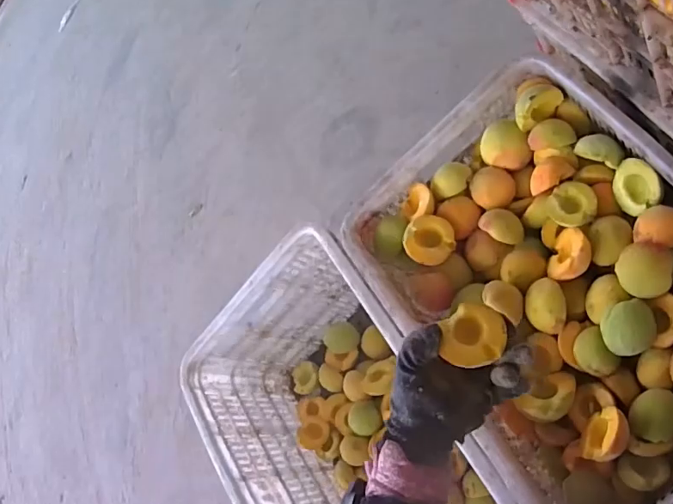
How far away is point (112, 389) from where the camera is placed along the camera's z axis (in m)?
1.478

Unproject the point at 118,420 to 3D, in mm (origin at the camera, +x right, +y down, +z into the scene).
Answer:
(-675, 481, 1445)

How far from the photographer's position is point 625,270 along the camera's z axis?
19.99 inches

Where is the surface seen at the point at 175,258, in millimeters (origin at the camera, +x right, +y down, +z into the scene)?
(-448, 9, 1429)

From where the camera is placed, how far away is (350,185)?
113.9 centimetres

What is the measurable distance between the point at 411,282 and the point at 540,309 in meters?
0.177

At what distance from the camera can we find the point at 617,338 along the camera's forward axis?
49.4cm

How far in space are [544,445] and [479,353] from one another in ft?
0.764

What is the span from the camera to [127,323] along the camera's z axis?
4.942 feet

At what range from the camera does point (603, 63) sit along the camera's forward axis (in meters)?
0.540

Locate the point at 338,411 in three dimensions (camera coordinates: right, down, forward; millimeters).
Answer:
(-1, 283, 912)

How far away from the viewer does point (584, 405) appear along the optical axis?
1.771 ft

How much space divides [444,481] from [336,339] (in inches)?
22.13

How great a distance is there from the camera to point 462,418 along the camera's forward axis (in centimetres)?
44.5

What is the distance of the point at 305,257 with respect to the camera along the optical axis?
798mm
